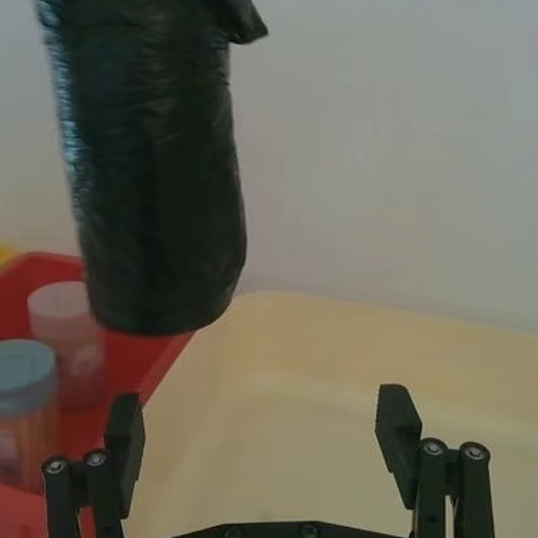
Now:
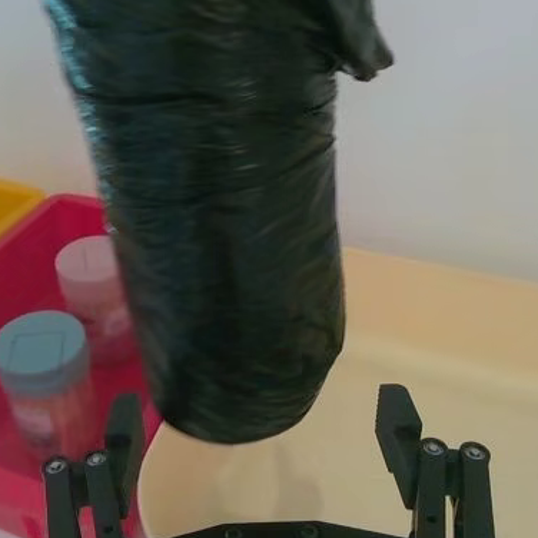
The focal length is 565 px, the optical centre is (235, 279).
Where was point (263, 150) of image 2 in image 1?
moved
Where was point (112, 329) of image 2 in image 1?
[79, 370]
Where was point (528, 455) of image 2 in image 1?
hidden
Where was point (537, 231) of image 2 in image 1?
[470, 283]
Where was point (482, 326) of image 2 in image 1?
[427, 367]
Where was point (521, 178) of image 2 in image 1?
[452, 235]
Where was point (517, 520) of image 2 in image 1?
hidden
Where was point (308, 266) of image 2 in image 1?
moved
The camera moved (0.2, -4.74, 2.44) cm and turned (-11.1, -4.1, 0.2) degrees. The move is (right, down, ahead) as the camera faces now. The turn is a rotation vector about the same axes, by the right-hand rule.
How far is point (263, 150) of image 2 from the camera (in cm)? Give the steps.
Match in image 1: it moved, so can't triangulate
Estimated depth ≈ 9.4 cm
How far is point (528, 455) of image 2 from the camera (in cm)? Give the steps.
Match in image 1: hidden, so can't triangulate
Estimated depth ≈ 34.5 cm
